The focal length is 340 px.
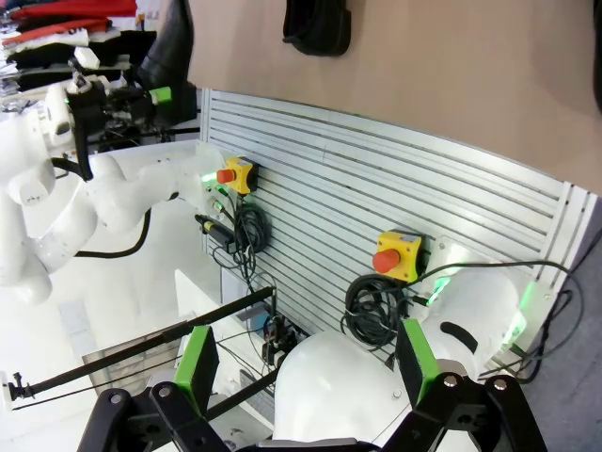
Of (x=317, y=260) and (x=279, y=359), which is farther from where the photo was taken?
(x=279, y=359)

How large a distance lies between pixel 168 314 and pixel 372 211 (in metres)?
1.981

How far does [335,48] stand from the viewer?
44.6 cm

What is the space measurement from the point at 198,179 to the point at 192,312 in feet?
1.841

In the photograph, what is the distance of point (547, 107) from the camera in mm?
300

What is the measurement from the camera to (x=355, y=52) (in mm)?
458

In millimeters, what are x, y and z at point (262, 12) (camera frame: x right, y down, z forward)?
(-73, -417, 558)

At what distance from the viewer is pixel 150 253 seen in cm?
195.7

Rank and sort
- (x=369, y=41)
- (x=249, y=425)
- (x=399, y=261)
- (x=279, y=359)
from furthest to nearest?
(x=249, y=425), (x=279, y=359), (x=399, y=261), (x=369, y=41)

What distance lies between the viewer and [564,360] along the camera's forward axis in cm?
105.4

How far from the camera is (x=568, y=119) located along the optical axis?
0.286 m

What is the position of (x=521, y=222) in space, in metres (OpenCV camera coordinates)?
(0.355, -0.015, 0.473)

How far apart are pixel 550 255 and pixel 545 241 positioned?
0.026m

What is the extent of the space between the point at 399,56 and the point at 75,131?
477 millimetres

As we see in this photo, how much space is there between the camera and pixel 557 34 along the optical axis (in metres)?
0.259

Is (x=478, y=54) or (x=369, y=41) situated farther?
(x=369, y=41)

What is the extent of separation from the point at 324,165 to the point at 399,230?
21.8cm

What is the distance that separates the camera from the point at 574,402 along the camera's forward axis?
1019 mm

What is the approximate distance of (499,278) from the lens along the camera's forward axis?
497mm

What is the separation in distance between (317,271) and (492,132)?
0.566m

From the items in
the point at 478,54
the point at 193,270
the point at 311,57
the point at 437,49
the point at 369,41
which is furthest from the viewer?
the point at 193,270

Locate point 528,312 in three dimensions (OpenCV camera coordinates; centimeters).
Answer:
(38.0, 13.4, 47.6)

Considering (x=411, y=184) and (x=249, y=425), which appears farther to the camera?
(x=249, y=425)
